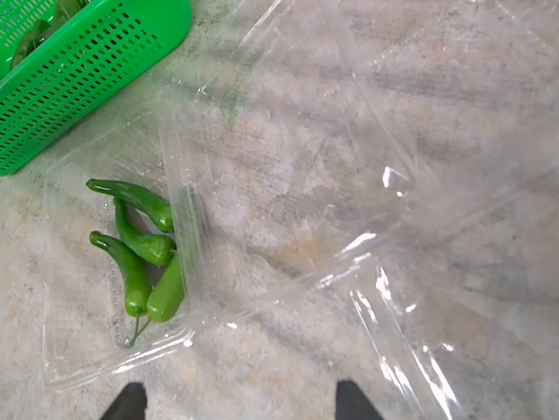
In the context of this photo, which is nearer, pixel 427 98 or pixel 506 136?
pixel 506 136

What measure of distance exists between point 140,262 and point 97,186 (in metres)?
0.084

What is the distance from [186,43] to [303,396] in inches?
12.25

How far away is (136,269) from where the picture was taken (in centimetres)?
26.8

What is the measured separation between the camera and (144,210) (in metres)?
0.286

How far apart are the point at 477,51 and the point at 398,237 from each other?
124 mm

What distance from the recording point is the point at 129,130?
1.144 ft

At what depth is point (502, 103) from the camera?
23.2cm

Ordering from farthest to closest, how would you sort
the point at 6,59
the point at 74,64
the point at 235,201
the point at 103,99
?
the point at 6,59 → the point at 103,99 → the point at 74,64 → the point at 235,201

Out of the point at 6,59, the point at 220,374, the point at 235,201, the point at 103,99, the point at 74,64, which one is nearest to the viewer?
the point at 220,374

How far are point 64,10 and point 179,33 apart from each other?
164 mm

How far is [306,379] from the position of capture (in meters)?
0.225

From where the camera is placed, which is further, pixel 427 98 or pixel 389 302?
pixel 427 98

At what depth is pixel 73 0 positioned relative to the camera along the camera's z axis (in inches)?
14.80

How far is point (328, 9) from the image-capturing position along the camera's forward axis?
0.299 meters

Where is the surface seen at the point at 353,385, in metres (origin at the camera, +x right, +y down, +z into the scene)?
(0.018, 0.042, 0.097)

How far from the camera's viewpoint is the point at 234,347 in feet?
0.810

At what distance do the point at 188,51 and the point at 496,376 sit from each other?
337 millimetres

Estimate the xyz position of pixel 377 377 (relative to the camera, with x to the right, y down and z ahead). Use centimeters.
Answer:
(5.4, 8.8, 21.3)

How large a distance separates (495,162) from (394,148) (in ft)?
0.182

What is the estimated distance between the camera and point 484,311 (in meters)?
0.205

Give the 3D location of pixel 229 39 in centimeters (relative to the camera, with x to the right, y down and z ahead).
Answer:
(-4.9, -14.9, 33.2)

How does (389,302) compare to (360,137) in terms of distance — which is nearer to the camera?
(389,302)
